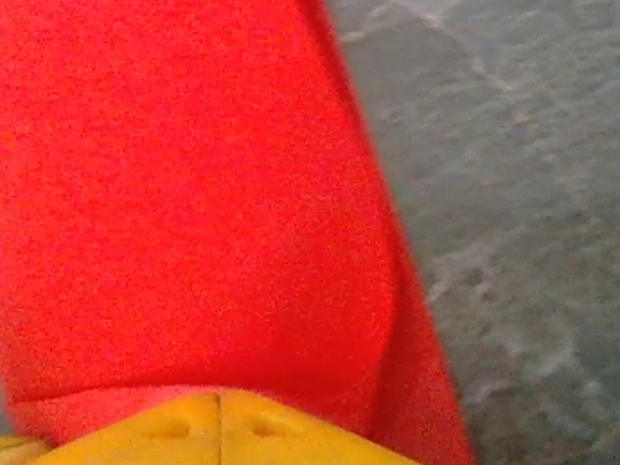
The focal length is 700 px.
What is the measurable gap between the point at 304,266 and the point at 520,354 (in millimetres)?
28

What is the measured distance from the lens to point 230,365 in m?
0.106

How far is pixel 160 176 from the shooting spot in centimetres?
10.4

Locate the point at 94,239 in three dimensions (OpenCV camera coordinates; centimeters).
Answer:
(-3.6, 0.1, 11.5)

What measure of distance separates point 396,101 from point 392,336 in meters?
0.029

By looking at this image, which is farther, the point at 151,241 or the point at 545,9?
the point at 151,241

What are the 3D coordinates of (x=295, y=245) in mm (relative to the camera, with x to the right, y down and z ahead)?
(-2, 2, 95)

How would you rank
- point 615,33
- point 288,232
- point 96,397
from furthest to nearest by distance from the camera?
point 96,397 > point 288,232 > point 615,33

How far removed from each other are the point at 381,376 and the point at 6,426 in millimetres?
95

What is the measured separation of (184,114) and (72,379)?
0.059 meters

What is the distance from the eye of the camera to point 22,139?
118 millimetres

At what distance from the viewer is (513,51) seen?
0.246ft

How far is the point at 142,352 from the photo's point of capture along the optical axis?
11.6cm

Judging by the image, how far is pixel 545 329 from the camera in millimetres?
81

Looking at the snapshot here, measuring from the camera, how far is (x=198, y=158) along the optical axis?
99 mm

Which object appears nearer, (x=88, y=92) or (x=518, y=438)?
(x=518, y=438)

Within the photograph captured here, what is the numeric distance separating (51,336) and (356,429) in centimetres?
6.3

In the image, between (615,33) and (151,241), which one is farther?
(151,241)

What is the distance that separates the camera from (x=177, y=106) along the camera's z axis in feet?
0.323

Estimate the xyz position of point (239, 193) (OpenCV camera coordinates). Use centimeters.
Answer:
(-1.0, -0.6, 9.7)

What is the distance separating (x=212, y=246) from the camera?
0.102 metres

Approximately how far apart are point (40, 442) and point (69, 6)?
84 mm

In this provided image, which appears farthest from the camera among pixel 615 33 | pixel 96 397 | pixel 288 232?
pixel 96 397
